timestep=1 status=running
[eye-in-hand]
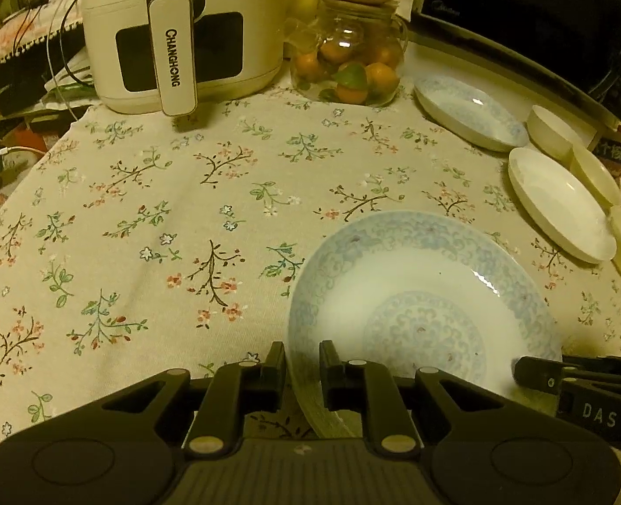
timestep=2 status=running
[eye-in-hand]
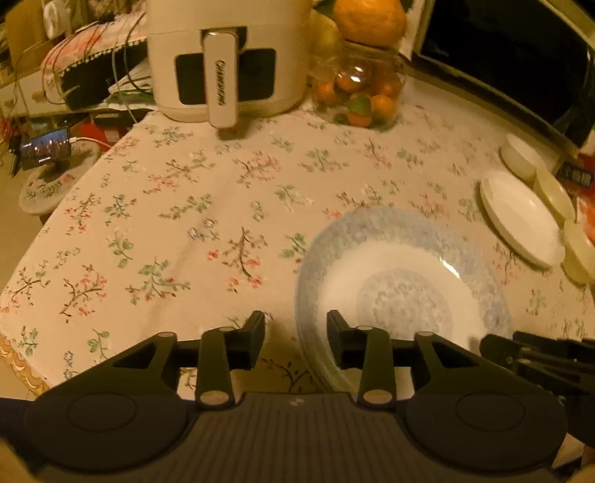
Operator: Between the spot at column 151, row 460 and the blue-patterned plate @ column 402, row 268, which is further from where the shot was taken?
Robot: blue-patterned plate @ column 402, row 268
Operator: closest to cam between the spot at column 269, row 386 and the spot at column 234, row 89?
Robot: spot at column 269, row 386
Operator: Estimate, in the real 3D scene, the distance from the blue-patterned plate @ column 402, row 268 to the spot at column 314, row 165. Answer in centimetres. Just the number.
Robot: 15.9
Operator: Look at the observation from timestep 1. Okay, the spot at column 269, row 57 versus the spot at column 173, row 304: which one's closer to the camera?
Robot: spot at column 173, row 304
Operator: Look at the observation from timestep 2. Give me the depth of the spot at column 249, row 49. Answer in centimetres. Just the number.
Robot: 26.3
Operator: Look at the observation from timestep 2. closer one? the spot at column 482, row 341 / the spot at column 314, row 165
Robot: spot at column 482, row 341
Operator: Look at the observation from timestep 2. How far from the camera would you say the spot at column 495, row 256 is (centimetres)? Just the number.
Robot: 25.8
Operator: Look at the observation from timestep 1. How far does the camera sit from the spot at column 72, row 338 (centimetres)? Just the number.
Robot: 15.6
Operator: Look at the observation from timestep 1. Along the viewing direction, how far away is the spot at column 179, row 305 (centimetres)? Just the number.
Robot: 18.2
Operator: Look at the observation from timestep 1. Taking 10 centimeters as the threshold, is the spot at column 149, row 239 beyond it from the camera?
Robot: Yep.
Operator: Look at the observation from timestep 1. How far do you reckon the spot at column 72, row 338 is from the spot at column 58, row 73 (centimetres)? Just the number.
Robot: 73.0
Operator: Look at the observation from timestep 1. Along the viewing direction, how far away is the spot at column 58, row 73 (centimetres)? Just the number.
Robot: 49.7
